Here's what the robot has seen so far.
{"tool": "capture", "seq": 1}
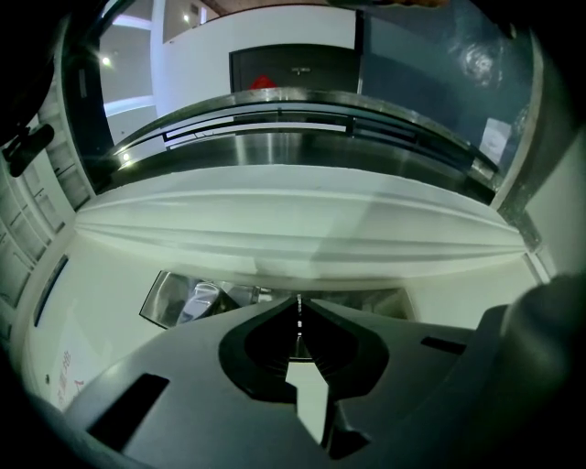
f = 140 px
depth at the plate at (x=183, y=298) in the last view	5.1 inches
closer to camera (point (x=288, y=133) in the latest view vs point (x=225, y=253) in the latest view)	Point (x=225, y=253) in the latest view
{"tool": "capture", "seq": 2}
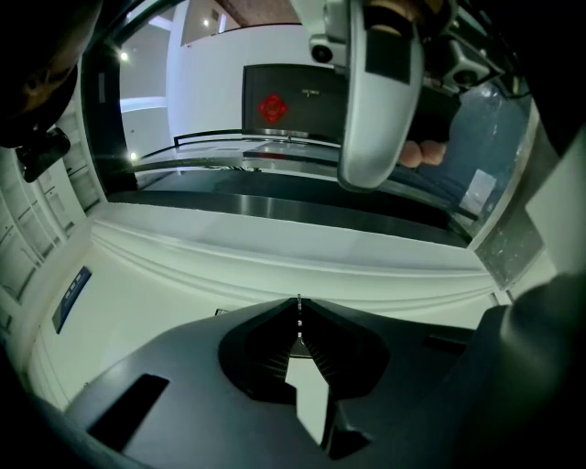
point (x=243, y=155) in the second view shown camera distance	16.1 inches
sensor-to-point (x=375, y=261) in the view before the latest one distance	5.4 inches
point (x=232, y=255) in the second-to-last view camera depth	5.7 inches
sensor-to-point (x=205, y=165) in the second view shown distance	16.3 inches
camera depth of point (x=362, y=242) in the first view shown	5.7 inches
